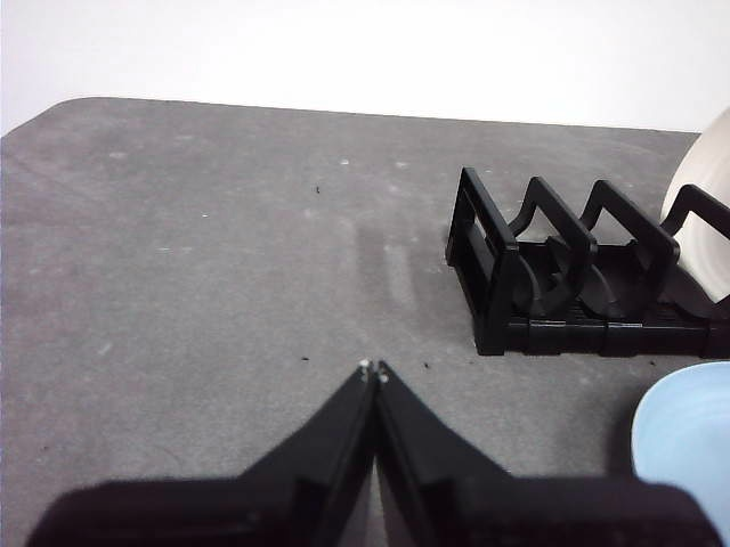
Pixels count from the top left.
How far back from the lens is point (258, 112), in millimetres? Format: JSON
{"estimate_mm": 723}
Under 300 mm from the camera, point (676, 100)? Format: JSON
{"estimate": false}
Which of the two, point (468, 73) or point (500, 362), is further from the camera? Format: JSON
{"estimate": "point (468, 73)"}
